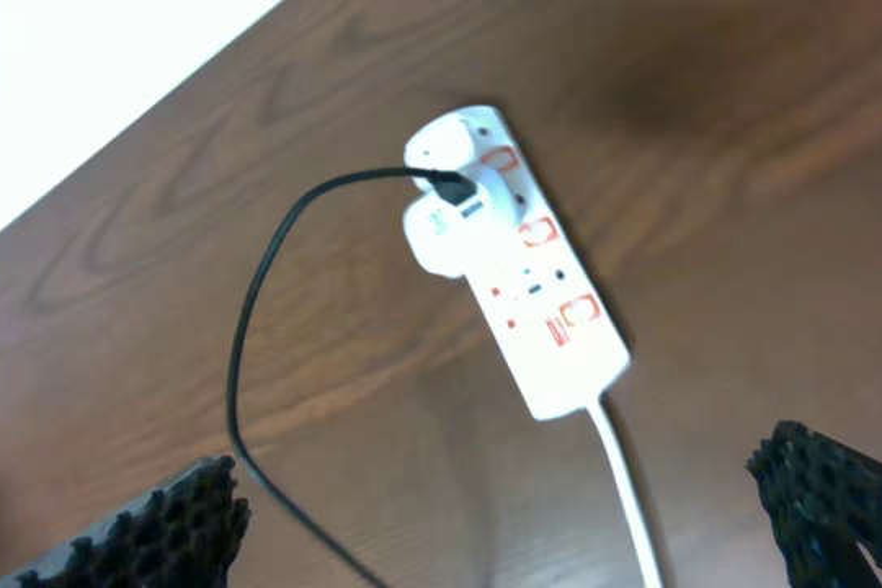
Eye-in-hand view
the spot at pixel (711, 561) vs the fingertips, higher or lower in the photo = lower
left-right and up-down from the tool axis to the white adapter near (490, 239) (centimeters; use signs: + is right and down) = (1, 3)
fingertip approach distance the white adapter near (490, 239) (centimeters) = 22
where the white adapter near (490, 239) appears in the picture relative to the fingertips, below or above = above
